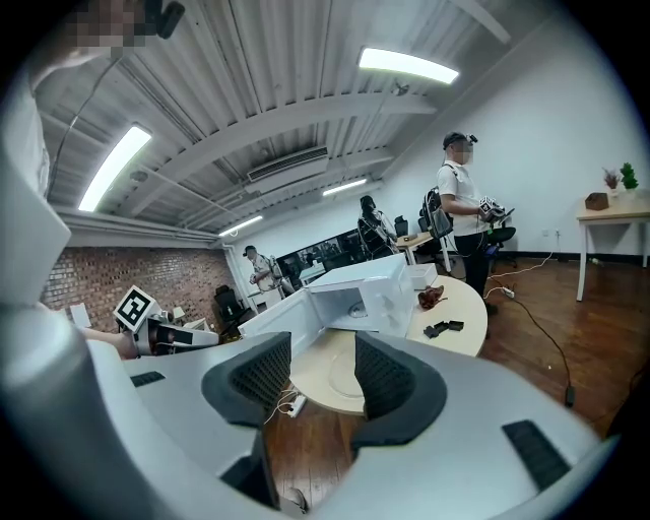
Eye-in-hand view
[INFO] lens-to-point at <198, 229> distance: 10.4ft.
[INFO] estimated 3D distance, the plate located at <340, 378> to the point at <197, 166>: 8.0ft.
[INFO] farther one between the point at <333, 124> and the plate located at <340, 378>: The point at <333, 124>.
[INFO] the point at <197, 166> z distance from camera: 4.7ft.
